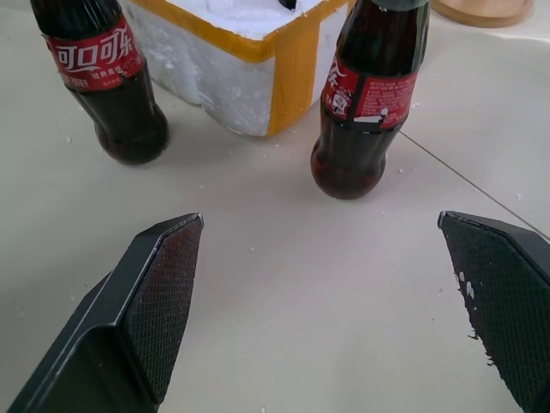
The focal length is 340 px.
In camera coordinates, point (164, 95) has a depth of 32.4 cm.
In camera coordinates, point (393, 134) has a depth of 22.1 cm.
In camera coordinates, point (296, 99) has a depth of 28.6 cm.
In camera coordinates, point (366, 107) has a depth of 19.7 cm.
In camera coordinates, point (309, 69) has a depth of 27.5 cm.
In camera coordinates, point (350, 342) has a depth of 21.1 cm.
